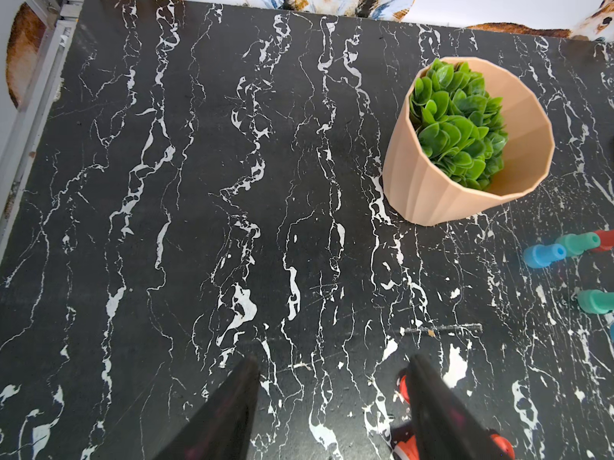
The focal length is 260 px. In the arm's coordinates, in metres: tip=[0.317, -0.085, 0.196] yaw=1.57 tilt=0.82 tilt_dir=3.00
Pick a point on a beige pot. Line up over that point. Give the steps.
Beige pot: pixel (424, 195)
Where the gripper would land: (310, 340)
Offset right in the image: about 0.096 m
Offset up in the image: about 0.117 m
Image right, in the arm's axes = (cos(yaw), sin(yaw)) = (cos(1.57), sin(1.57)) = (0.001, 1.000)
Image up, in the arm's axes = (-sin(yaw), cos(yaw)) = (-1.000, 0.001)
Move = offset right * image right + offset up * image up = 0.096 * (0.001, 1.000) + 0.117 * (-1.000, 0.001) = (-0.117, 0.096) m
Target = tip + move = (0.317, -0.085) + (-0.117, 0.096) = (0.200, 0.011) m
Length of the move = sqrt((-0.117)^2 + 0.096^2) = 0.151 m
Already lined up (within 0.02 m)? 0.151 >= 0.02, so no
